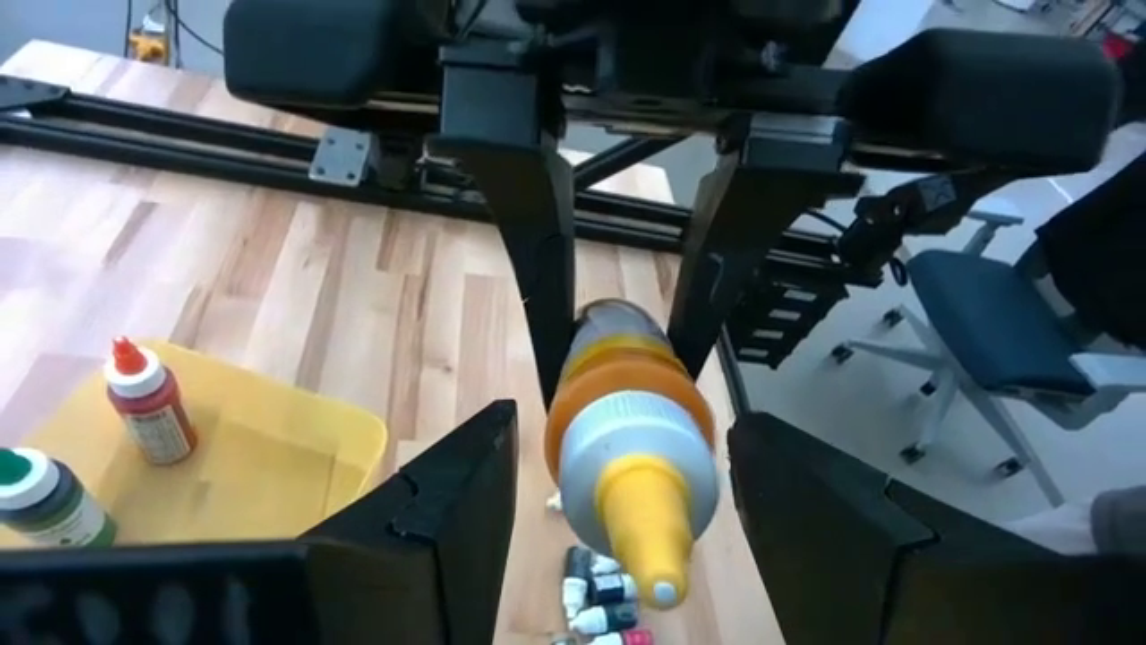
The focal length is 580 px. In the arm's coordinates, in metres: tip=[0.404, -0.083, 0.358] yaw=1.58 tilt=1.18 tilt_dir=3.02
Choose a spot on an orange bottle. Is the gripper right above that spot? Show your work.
Orange bottle: pixel (625, 439)
Spot straight below the gripper: (631, 429)
Offset right in the image ≈ -0.006 m
Offset up in the image ≈ -0.010 m
Image right, in the arm's axes = (cos(yaw), sin(yaw)) = (cos(1.58), sin(1.58)) = (-0.009, 1.000)
Image up, in the arm's axes = (-sin(yaw), cos(yaw)) = (-1.000, -0.009)
Move = offset right · image right + offset up · image up = -0.006 · (-0.009, 1.000) + (-0.010) · (-1.000, -0.009) = (0.010, -0.006) m
New position = tip + move = (0.404, -0.083) + (0.010, -0.006) = (0.414, -0.089) m
Length of the move = √(0.010² + (-0.006)²) = 0.012 m
Lined up (within 0.02 m)? 0.012 < 0.02, so yes
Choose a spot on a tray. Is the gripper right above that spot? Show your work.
Tray: pixel (269, 447)
Spot straight below the gripper: (631, 429)
Offset right in the image ≈ -0.154 m
Offset up in the image ≈ 0.185 m (measured parallel to the ground, though from here the point appears below the landing spot)
Image right, in the arm's axes = (cos(yaw), sin(yaw)) = (cos(1.58), sin(1.58)) = (-0.009, 1.000)
Image up, in the arm's axes = (-sin(yaw), cos(yaw)) = (-1.000, -0.009)
Move = offset right · image right + offset up · image up = -0.154 · (-0.009, 1.000) + 0.185 · (-1.000, -0.009) = (-0.184, -0.156) m
New position = tip + move = (0.404, -0.083) + (-0.184, -0.156) = (0.220, -0.239) m
Length of the move = √((-0.184)² + (-0.156)²) = 0.241 m
Lined up (within 0.02 m)? 0.241 ≥ 0.02, so no
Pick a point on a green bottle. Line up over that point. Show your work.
Green bottle: pixel (47, 502)
Spot straight below the gripper: (631, 429)
Offset right in the image ≈ -0.225 m
Offset up in the image ≈ 0.089 m (measured parallel to the ground, though from here the point appears below the landing spot)
Image right, in the arm's axes = (cos(yaw), sin(yaw)) = (cos(1.58), sin(1.58)) = (-0.009, 1.000)
Image up, in the arm's axes = (-sin(yaw), cos(yaw)) = (-1.000, -0.009)
Move = offset right · image right + offset up · image up = -0.225 · (-0.009, 1.000) + 0.089 · (-1.000, -0.009) = (-0.087, -0.226) m
New position = tip + move = (0.404, -0.083) + (-0.087, -0.226) = (0.317, -0.309) m
Length of the move = √((-0.087)² + (-0.226)²) = 0.242 m
Lined up to begin with (within 0.02 m)? 0.242 ≥ 0.02, so no
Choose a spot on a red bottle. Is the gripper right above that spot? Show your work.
Red bottle: pixel (147, 402)
Spot straight below the gripper: (631, 429)
Offset right in the image ≈ -0.210 m
Offset up in the image ≈ 0.156 m
Image right, in the arm's axes = (cos(yaw), sin(yaw)) = (cos(1.58), sin(1.58)) = (-0.009, 1.000)
Image up, in the arm's axes = (-sin(yaw), cos(yaw)) = (-1.000, -0.009)
Move = offset right · image right + offset up · image up = -0.210 · (-0.009, 1.000) + 0.156 · (-1.000, -0.009) = (-0.154, -0.211) m
New position = tip + move = (0.404, -0.083) + (-0.154, -0.211) = (0.250, -0.294) m
Length of the move = √((-0.154)² + (-0.211)²) = 0.261 m
Lined up (within 0.02 m)? 0.261 ≥ 0.02, so no
